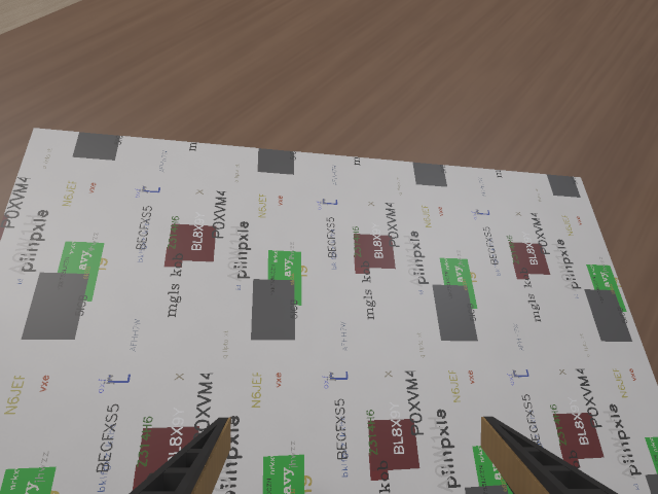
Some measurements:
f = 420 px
In the end effector's own frame, reaching the sheet of paper at (306,321) takes a move of 2 centimetres left, 2 centimetres up and 6 centimetres forward.
In the plane perpendicular to the gripper's axis, the tool must move to align with the spot at (395,113) by 3 centimetres right and 13 centimetres up.
In the pointing direction, the distance still to close between the jaws and the spot at (395,113) is 13 centimetres.
The TCP, moving up or down in the tool frame to center on the spot at (513,193), needs to go 8 centimetres up.
Getting the fingertips onto the spot at (359,211) requires moving 1 centimetre right, 7 centimetres up and 10 centimetres forward.
Looking down the gripper's axis, the fingertips are behind the spot at (513,193) by 12 centimetres.
